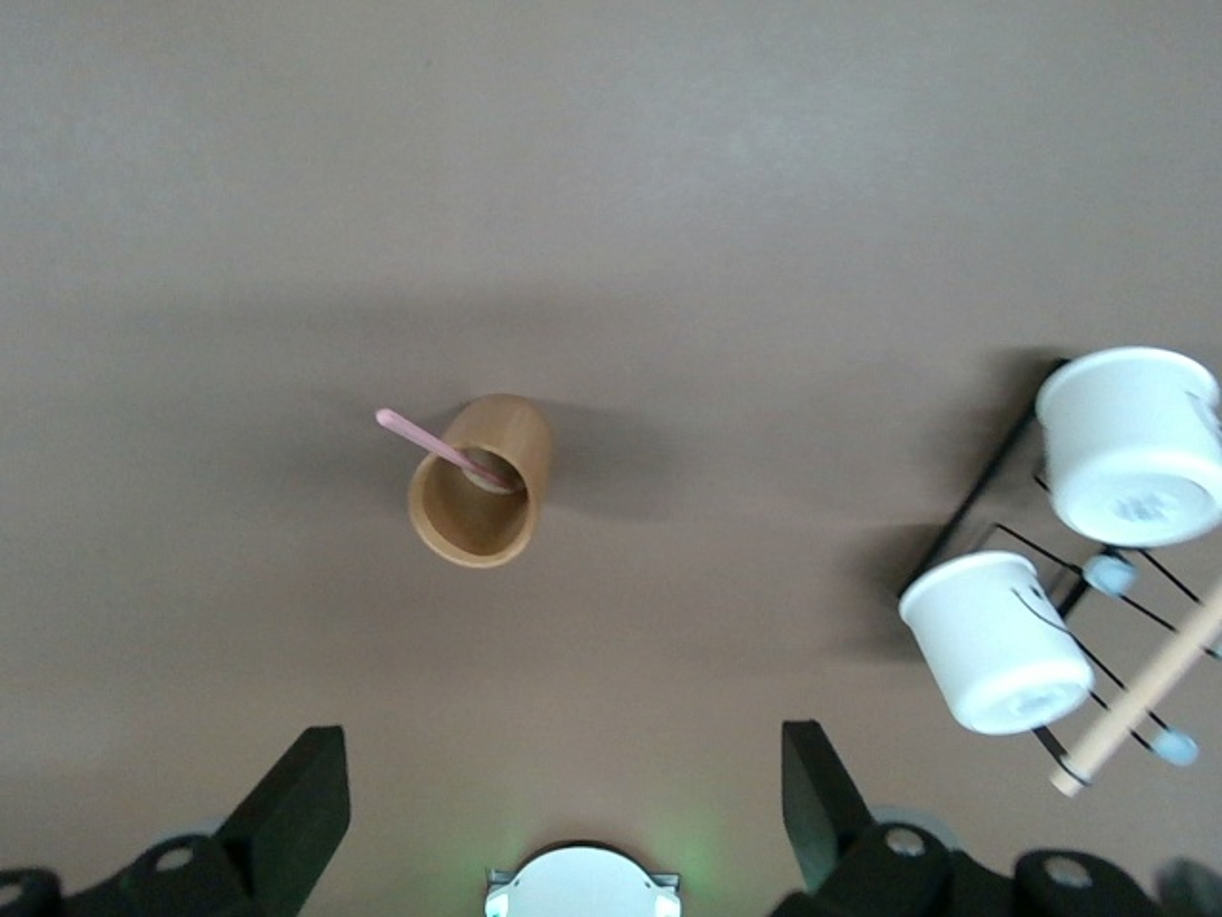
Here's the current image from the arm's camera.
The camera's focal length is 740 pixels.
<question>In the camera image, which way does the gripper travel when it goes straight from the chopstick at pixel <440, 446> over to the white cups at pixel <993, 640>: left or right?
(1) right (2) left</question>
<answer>(1)</answer>
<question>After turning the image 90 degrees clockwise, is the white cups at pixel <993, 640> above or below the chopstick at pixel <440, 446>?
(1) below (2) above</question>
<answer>(1)</answer>
